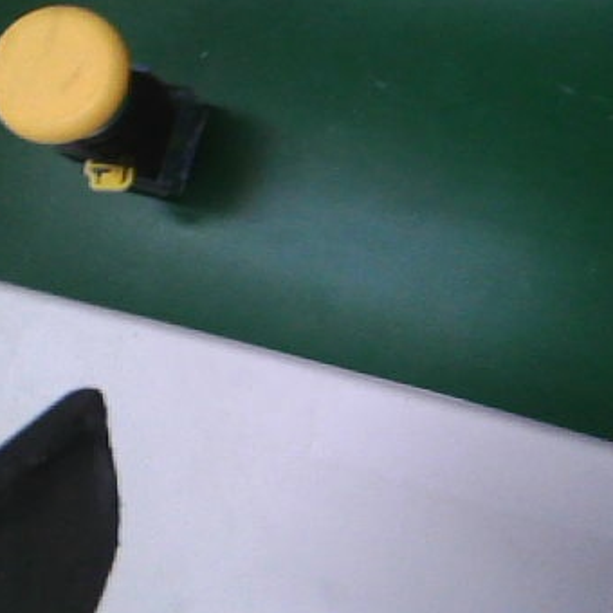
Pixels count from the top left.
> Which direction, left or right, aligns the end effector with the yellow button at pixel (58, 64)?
From what I can see, left.
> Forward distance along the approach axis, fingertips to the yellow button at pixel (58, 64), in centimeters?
About 12.7 centimeters.
